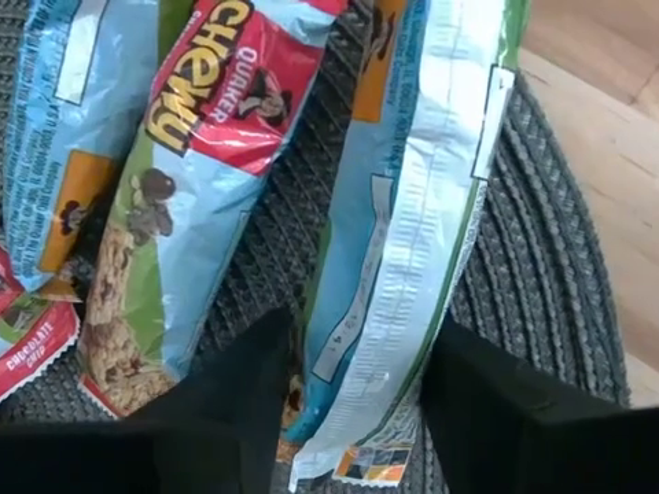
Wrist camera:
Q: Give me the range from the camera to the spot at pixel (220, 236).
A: It's about 97 mm away.
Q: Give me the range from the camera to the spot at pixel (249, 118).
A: It's about 89 mm away.
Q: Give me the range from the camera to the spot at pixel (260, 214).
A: It's about 115 mm away.
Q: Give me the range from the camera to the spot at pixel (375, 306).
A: It's about 81 mm away.
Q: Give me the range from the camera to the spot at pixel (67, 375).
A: It's about 134 mm away.
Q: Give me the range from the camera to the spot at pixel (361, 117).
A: It's about 86 mm away.
